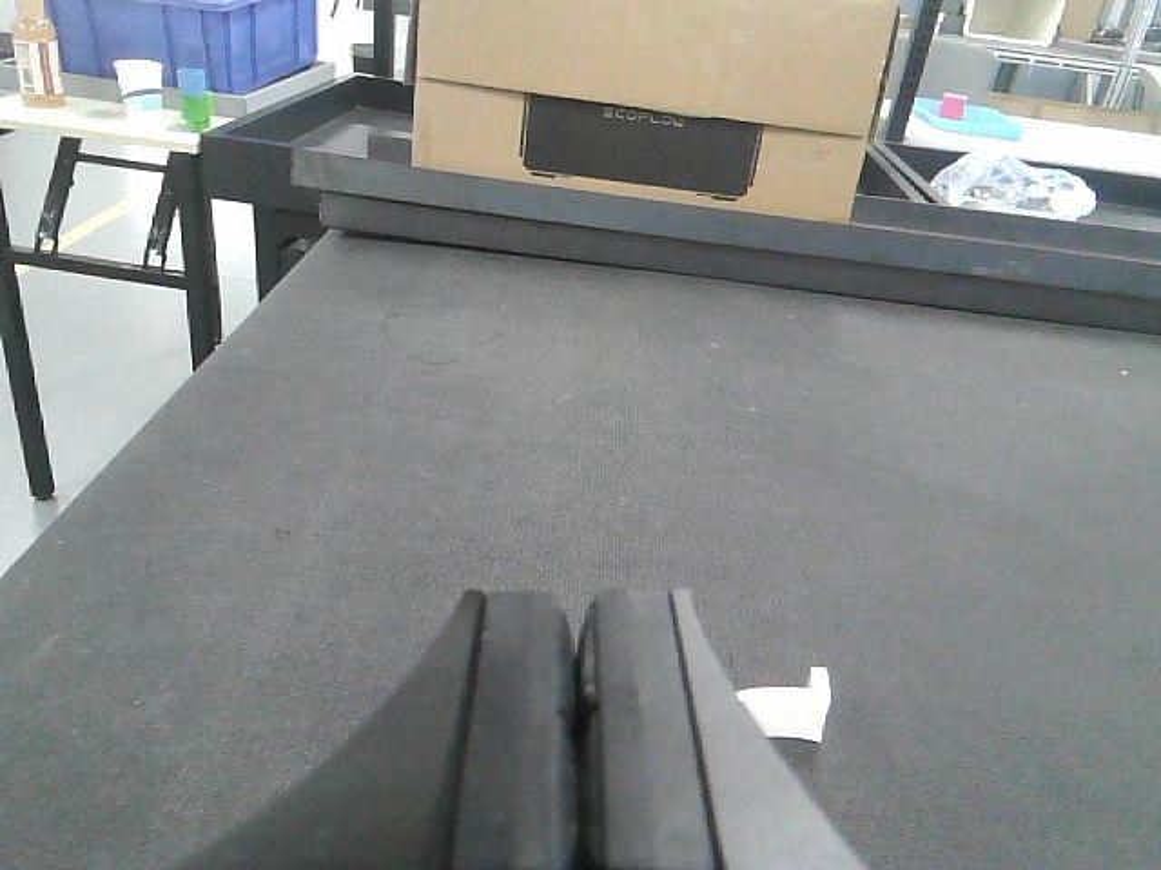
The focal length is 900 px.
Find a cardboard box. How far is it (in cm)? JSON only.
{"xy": [722, 104], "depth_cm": 90.8}
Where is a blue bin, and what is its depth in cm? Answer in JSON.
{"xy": [247, 44], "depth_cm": 152.8}
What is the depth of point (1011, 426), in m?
0.74
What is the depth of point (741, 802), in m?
0.07
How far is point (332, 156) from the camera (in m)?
0.93
